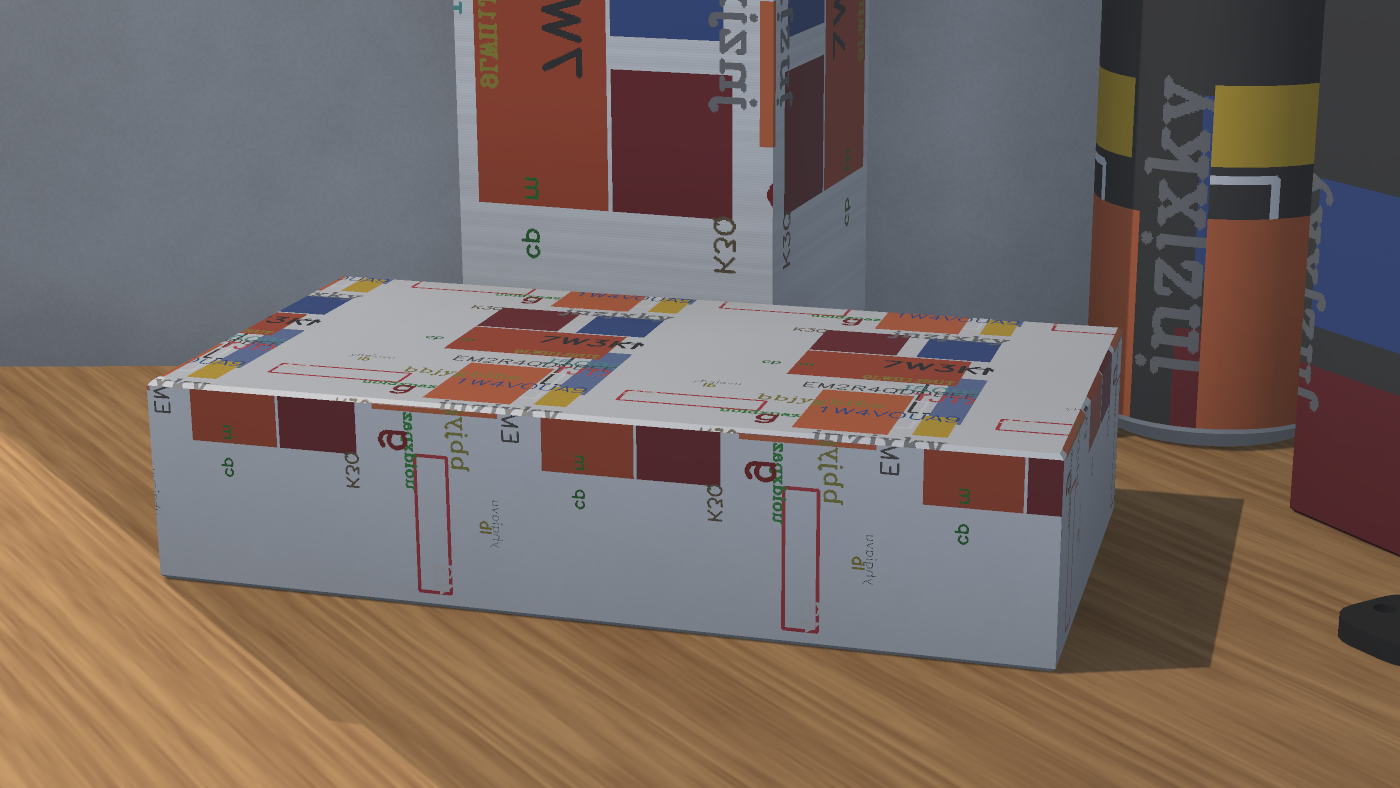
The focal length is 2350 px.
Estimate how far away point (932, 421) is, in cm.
38.9
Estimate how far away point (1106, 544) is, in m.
0.440
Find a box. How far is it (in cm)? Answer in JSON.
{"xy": [652, 464], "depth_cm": 39.2}
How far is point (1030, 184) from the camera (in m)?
0.547
